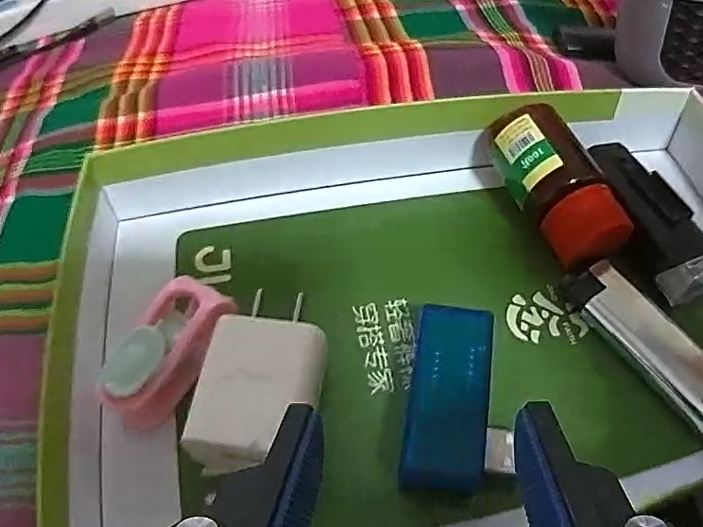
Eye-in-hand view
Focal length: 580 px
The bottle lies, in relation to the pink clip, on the right side of it in the image.
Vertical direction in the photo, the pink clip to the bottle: up.
